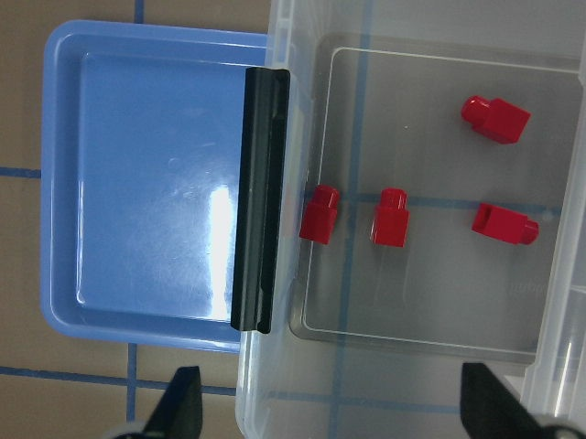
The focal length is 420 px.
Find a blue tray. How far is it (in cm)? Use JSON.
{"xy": [143, 101], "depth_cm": 45.0}
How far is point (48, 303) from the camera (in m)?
0.453
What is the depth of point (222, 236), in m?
0.464
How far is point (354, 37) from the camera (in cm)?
43.2
